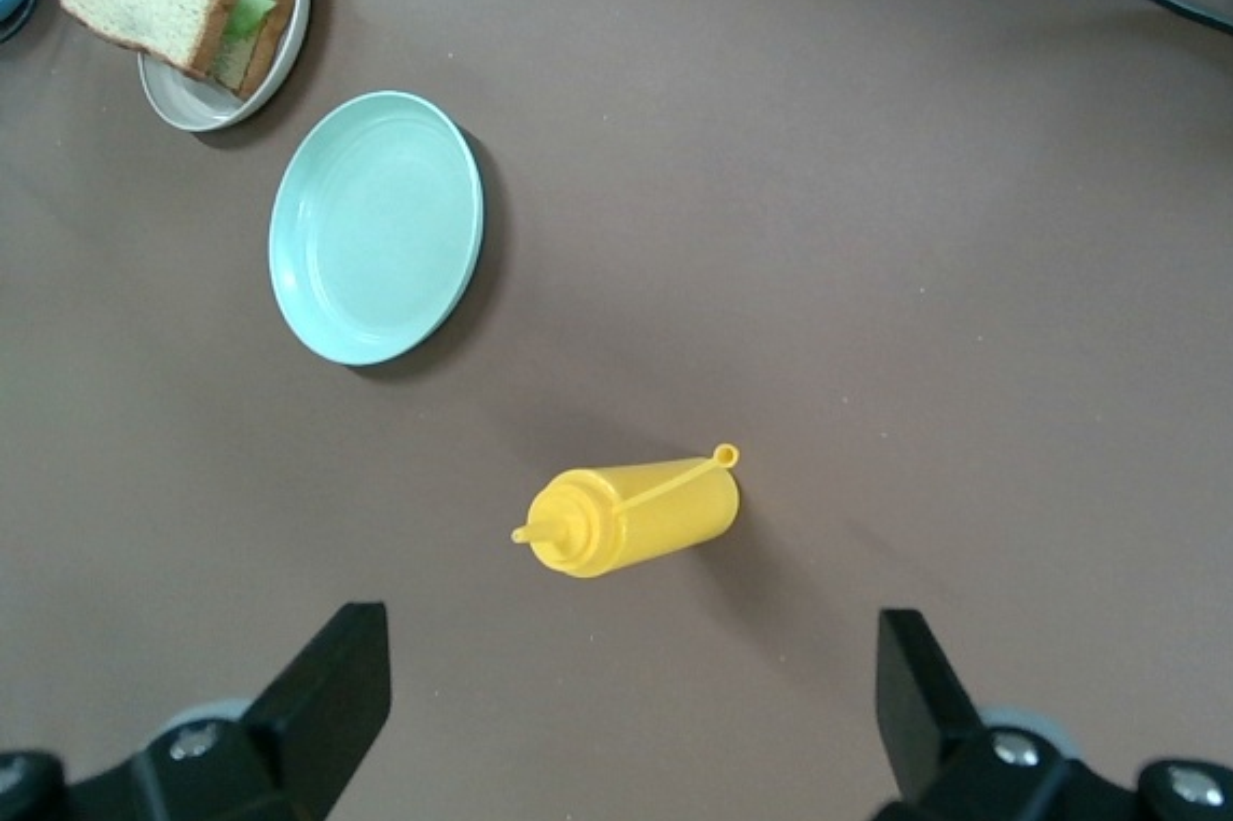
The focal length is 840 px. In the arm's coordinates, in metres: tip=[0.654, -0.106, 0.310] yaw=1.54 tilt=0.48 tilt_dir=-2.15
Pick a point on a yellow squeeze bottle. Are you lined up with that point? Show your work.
Yellow squeeze bottle: at (596, 522)
Going straight down, the gripper lands at: (908, 499)
Offset right in the image ≈ -0.107 m
Offset up in the image ≈ -0.001 m
Image right, in the arm's axes = (cos(yaw), sin(yaw)) = (cos(1.54), sin(1.54)) = (0.031, 1.000)
Image up, in the arm's axes = (-sin(yaw), cos(yaw)) = (-1.000, 0.031)
Move = offset right × image right + offset up × image up = -0.107 × (0.031, 1.000) + (-0.001) × (-1.000, 0.031) = (-0.002, -0.107) m
Target = tip + move = (0.654, -0.106) + (-0.002, -0.107) = (0.652, -0.213) m
Distance to move = √((-0.002)² + (-0.107)²) = 0.107 m
Lined up (within 0.02 m)? 0.107 ≥ 0.02, so no
